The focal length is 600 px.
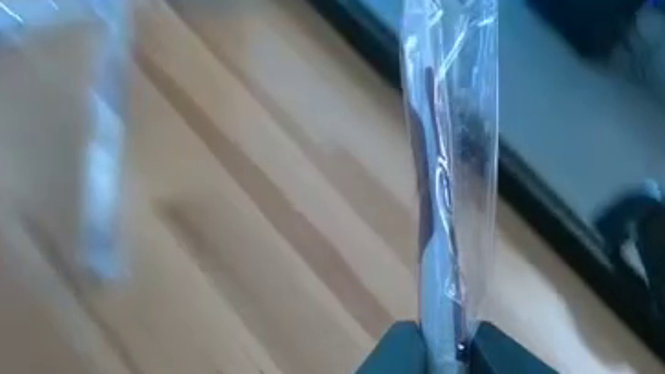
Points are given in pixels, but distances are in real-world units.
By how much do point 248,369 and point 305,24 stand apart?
24.3 cm

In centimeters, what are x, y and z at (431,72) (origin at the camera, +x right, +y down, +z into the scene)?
(1.8, -2.0, 10.7)

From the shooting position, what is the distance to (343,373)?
0.784 feet

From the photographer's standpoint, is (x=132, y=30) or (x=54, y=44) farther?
(x=132, y=30)

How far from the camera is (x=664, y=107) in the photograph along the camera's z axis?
85.93 inches

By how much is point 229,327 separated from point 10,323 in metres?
0.07

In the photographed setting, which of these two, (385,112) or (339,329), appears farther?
(385,112)

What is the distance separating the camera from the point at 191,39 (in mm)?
347

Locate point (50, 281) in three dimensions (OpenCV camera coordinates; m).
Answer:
(-0.102, 0.035, 0.225)

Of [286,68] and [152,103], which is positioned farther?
[286,68]

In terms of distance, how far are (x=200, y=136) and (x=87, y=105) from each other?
0.168 ft

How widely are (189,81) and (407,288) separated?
15.6cm

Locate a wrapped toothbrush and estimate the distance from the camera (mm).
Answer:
[449, 151], 103 mm

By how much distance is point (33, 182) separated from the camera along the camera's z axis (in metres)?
0.25

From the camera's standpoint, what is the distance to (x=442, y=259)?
9.4 centimetres

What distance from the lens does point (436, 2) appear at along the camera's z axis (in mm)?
113

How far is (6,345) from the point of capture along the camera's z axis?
0.672 feet

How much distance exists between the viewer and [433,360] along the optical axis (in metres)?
0.09
